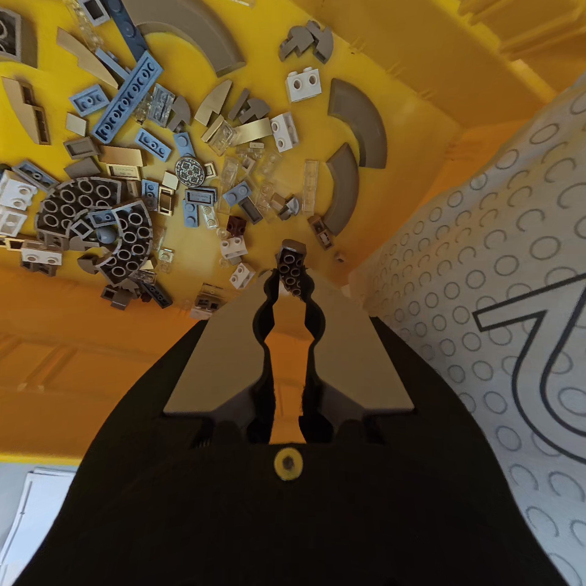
Q: Which one is farther, camera-wise: pixel (191, 243) or pixel (504, 37)? Tell me briefly.
A: Between pixel (191, 243) and pixel (504, 37), the one lying at greater depth is pixel (191, 243).
Q: What distance separates pixel (80, 52) from pixel (455, 11)? Measure in mm. Tell me briefly.
A: The distance from pixel (80, 52) to pixel (455, 11) is 151 millimeters.
Q: Say which is nearer to the lens: pixel (506, 85) or pixel (455, 11). Tell me briefly.
A: Between pixel (506, 85) and pixel (455, 11), the one that comes first in depth is pixel (455, 11).
Q: Please report the distance between the lens and pixel (245, 292). Measure in mm. Tell me briefly.
A: Pixel (245, 292) is at a depth of 112 millimeters.
Q: how far pixel (309, 529) from pixel (504, 37)
Measure in mm. Tell me briefly.
A: The distance separating pixel (309, 529) and pixel (504, 37) is roughly 162 millimeters.
